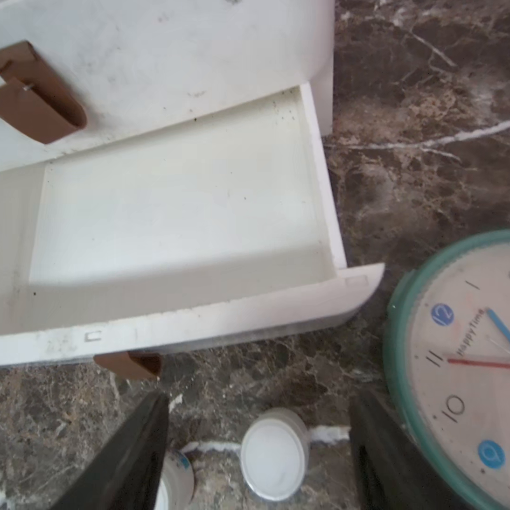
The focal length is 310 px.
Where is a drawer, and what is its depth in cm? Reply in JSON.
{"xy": [164, 240], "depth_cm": 23.3}
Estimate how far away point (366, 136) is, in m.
0.233
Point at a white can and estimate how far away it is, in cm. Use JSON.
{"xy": [276, 438], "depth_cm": 15.6}
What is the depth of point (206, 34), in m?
0.135
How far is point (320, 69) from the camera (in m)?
0.170
